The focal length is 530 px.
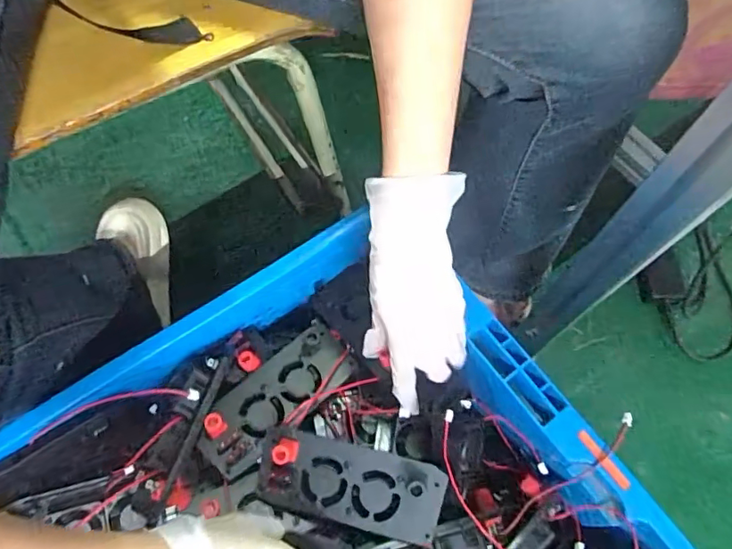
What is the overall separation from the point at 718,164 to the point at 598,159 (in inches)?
4.92

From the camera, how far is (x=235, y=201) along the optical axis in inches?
33.77

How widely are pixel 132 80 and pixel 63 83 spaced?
49 mm

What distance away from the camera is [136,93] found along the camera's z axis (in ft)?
1.262

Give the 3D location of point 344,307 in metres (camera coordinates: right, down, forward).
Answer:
(-0.020, 0.031, 0.501)

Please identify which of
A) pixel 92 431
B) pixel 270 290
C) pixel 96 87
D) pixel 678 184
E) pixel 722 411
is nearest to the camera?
pixel 678 184

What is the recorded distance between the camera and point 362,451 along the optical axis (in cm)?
41.6

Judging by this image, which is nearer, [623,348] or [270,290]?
[270,290]

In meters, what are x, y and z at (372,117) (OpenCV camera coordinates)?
(0.011, -0.280, 0.947)

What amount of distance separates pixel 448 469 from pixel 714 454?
500 millimetres

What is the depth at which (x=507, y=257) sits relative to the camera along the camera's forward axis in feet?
1.961

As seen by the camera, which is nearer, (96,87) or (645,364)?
(96,87)

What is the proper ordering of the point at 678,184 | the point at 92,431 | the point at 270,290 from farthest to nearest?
the point at 270,290 → the point at 92,431 → the point at 678,184

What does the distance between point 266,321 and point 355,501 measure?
0.632 ft

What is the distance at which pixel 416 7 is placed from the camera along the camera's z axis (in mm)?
293

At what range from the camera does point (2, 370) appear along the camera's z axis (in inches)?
12.56

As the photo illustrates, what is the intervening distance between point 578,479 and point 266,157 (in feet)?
1.943

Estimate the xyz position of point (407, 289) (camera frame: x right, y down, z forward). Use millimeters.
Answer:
(30, 11, 389)

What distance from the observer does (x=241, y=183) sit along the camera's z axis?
2.847 feet

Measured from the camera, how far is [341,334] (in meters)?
0.494

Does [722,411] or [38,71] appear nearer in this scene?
[38,71]

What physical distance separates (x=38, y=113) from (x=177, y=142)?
1.815ft

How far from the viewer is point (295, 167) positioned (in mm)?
765
